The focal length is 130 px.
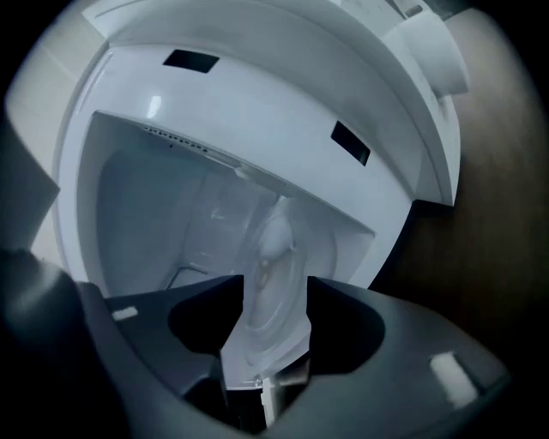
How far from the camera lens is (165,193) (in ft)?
0.584

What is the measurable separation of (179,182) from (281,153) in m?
0.228

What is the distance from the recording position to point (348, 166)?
5.4cm

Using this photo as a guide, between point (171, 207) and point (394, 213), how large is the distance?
0.983 ft

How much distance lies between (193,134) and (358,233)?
0.357 ft

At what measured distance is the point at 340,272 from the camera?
0.089m

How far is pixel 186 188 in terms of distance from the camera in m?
0.213

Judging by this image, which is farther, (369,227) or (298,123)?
(369,227)

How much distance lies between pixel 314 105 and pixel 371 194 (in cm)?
5.3

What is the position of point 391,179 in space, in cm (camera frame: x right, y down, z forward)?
(7.0, -2.2, 6.1)

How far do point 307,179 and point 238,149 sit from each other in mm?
30

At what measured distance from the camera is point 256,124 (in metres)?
0.043

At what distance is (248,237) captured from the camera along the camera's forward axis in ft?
1.002

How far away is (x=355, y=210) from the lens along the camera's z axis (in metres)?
0.061

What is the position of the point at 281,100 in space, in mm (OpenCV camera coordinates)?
(3, -46, 42)

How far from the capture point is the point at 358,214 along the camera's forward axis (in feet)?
0.204

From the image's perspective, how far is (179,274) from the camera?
0.256 meters

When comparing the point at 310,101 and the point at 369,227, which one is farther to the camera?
the point at 369,227

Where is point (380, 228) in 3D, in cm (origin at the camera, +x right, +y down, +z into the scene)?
(6.7, 0.8, 6.9)

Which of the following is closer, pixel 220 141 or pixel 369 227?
pixel 220 141

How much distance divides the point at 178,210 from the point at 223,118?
24.6 centimetres
